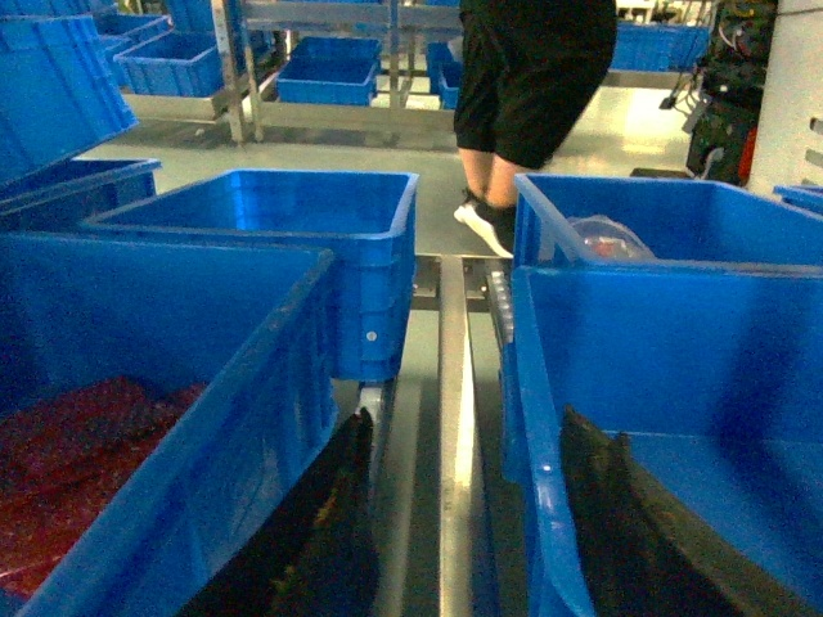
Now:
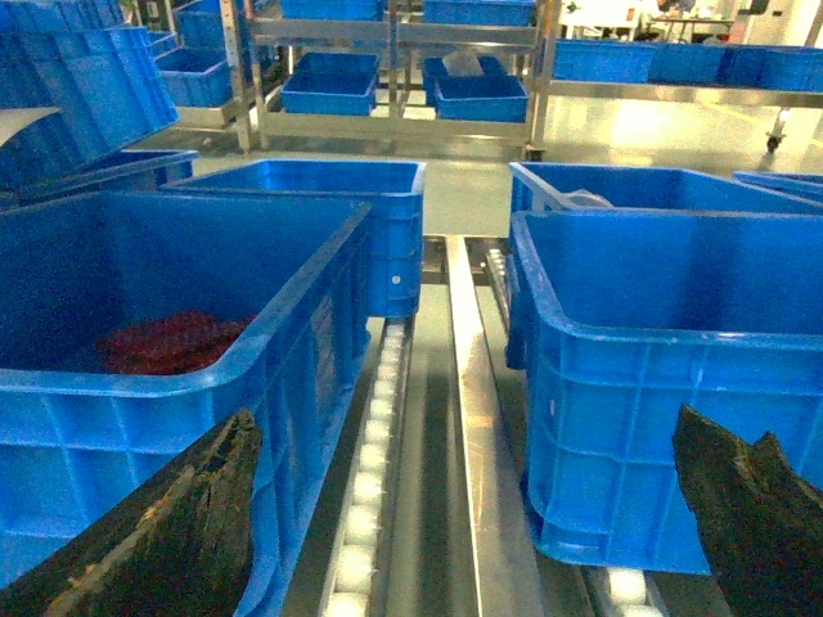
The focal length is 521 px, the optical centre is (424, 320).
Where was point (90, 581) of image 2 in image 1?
on the gripper
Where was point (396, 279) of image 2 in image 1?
[372, 336]
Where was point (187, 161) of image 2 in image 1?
[145, 172]
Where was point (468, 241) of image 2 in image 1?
[467, 261]
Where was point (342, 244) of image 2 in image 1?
[267, 351]
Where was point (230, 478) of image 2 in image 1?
on the gripper
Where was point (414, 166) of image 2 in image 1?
[406, 178]
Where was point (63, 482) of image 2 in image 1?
out of view
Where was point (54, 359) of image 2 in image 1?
out of view
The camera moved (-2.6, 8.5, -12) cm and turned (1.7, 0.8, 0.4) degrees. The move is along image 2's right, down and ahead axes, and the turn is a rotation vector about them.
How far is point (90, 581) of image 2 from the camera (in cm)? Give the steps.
In image 1: it moves with the camera, so can't triangulate
Estimated depth ≈ 6.3 cm
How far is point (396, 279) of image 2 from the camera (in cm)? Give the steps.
In image 1: (372, 336)
Lens distortion: small
Corrected for the turn = (372, 336) rotated by (-1.7, -0.8, -0.4) degrees = (365, 352)
Shift in y = 352 − 279 = 73 px
Pixels from centre = 352 − 320 = 32 px
Depth = (focal length × move down − pixels from centre × move ahead) ÷ shift = (521 × 8.5 − 32 × (-12)) ÷ 73 = (4428.5 − (-384)) ÷ 73 = 4812.5 ÷ 73 = 65.9 cm
